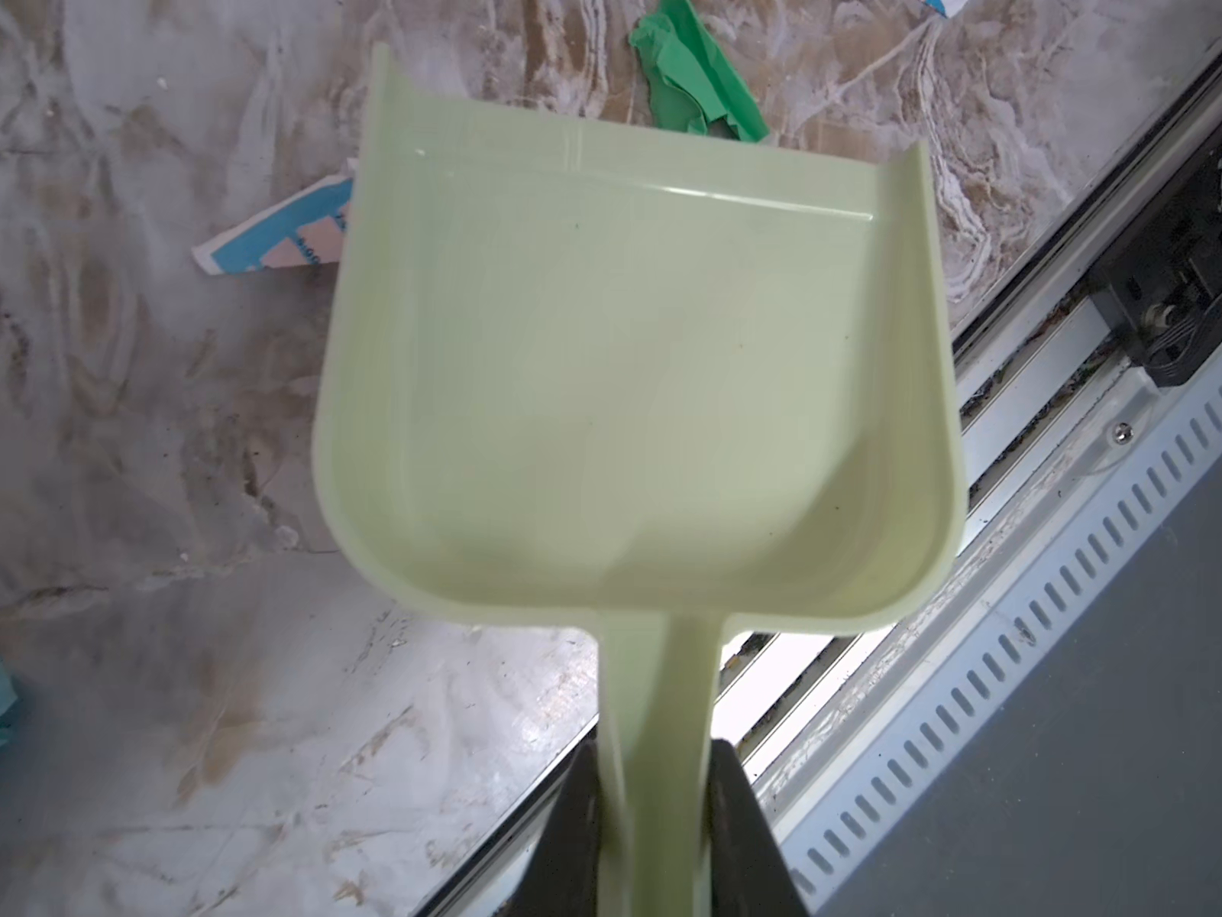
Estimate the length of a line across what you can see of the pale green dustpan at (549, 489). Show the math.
Physical size ≈ 11.3 cm
Endpoints: (313, 452), (954, 555)
Apparent size = √((954 − 313)² + (555 − 452)²) = 649 px
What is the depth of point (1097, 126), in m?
0.24
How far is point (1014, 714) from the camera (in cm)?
25.4
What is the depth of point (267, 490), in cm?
19.4
